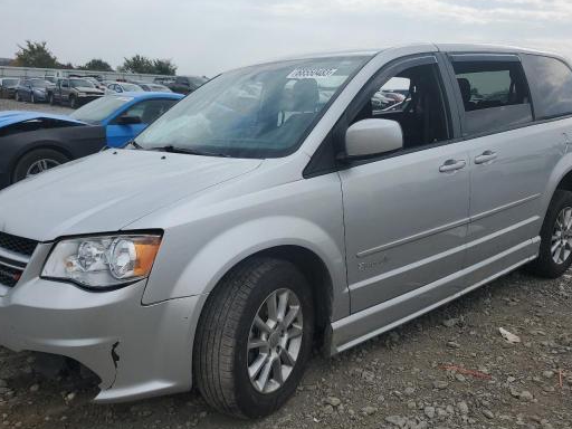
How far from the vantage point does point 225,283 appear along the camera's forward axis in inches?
99.0

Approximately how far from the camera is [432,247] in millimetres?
3417

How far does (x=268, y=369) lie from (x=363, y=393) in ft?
1.98

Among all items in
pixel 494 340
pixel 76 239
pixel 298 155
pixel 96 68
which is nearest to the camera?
pixel 76 239

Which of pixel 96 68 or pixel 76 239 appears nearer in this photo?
pixel 76 239

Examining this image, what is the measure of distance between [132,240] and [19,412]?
116 cm

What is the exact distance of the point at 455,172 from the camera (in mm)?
3489

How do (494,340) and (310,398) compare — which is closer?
(310,398)

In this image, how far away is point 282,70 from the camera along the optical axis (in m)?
3.58

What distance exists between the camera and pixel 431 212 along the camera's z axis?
3.35m

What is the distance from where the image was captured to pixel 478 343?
143 inches

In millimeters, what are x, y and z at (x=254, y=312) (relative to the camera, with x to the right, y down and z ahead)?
(-140, 431, 2546)

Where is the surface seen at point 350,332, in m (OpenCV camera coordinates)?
(0.33, 0.61, 3.01)

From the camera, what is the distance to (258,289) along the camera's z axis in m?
2.55

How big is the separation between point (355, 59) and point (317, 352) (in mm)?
1715

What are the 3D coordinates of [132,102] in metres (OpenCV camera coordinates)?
(-2.06, -1.51, 7.80)

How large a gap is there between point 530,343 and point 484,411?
0.97 metres

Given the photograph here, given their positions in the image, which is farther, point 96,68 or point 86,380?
point 96,68

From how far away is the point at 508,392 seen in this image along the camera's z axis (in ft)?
10.1

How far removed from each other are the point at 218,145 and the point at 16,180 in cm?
458

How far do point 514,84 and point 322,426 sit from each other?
2877 millimetres

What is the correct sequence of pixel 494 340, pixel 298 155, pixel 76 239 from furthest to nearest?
pixel 494 340 → pixel 298 155 → pixel 76 239

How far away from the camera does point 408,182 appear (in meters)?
3.21
